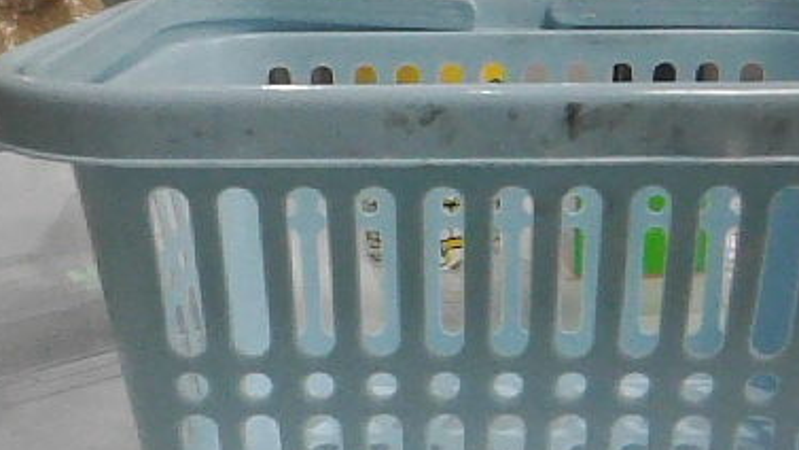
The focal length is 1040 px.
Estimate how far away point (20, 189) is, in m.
0.818
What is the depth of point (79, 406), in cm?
49.6
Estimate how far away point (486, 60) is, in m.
0.463
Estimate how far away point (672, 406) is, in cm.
31.6
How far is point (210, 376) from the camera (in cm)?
31.3
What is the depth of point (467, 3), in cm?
46.2
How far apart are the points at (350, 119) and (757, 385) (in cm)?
14.6
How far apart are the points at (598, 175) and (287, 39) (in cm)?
23.2
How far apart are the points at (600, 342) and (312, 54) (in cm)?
22.9
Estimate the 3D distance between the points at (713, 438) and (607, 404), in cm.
3.6
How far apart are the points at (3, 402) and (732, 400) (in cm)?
35.4
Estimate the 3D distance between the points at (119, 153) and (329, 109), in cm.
5.4
